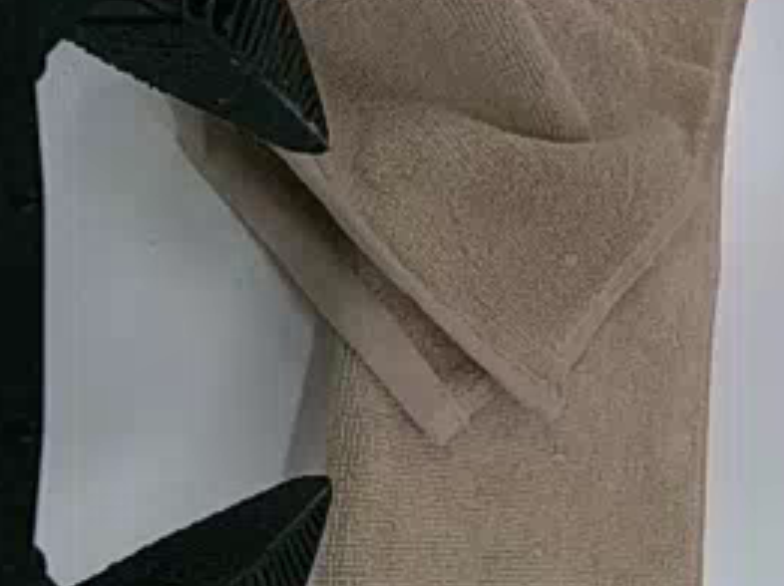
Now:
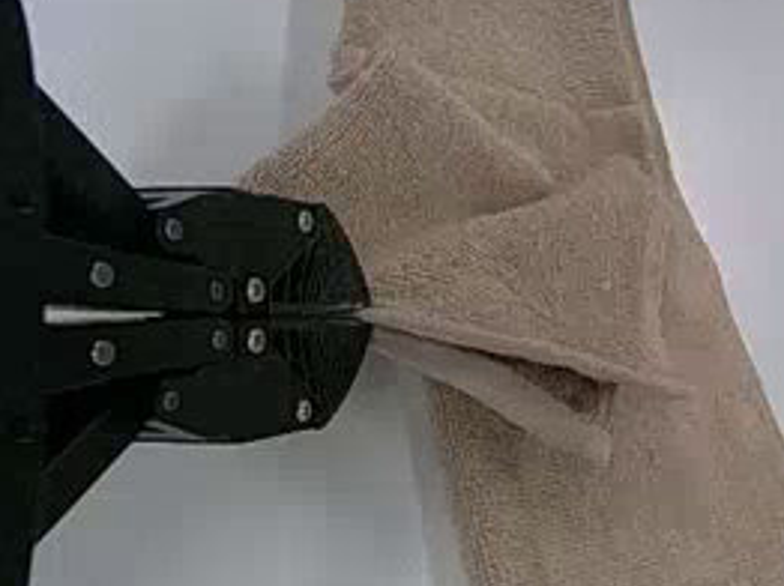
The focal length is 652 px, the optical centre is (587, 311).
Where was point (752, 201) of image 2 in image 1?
[777, 252]
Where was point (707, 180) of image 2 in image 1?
[736, 219]
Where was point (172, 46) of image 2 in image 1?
out of view
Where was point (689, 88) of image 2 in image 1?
[757, 90]
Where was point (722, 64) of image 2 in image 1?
out of view
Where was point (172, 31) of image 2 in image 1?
out of view
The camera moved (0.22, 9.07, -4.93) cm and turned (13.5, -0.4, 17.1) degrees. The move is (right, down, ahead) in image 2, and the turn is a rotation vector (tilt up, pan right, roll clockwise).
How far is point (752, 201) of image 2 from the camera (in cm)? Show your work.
Match in image 1: (777, 252)
Lens distortion: small
With the camera's turn undone = (777, 252) rotated by (-13.5, 0.4, -17.1) degrees = (778, 350)
Parallax in y = 350 - 201 = 149 px
Pixels from centre = 350 - 311 = 39 px
Depth = (focal length * move down - pixels from centre * move ahead) / parallax = (652 * 9.07 - 39 * (-4.93)) / 149 = (5913.64 - (-192.27)) / 149 = 6105.91 / 149 = 41.0 cm
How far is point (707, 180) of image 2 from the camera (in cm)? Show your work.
Match in image 1: (736, 219)
Lens distortion: small
With the camera's turn undone = (736, 219) rotated by (-13.5, 0.4, -17.1) degrees = (728, 331)
Parallax in y = 331 - 180 = 151 px
Pixels from centre = 331 - 311 = 20 px
Depth = (focal length * move down - pixels from centre * move ahead) / parallax = (652 * 9.07 - 20 * (-4.93)) / 151 = (5913.64 - (-98.6)) / 151 = 6012.24 / 151 = 39.8 cm
